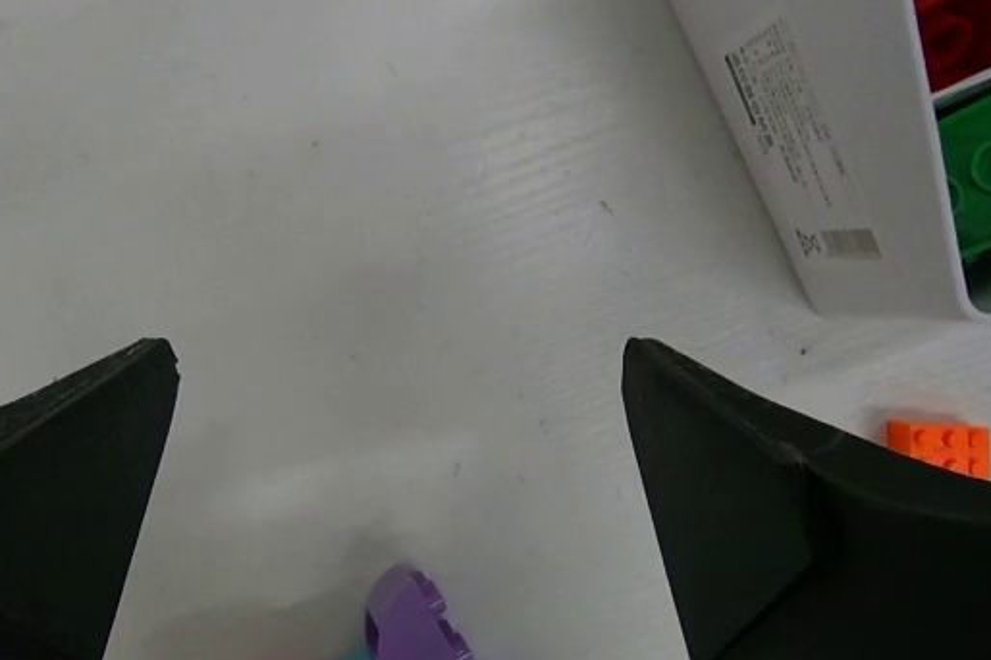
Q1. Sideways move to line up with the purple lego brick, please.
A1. right by 0.006 m

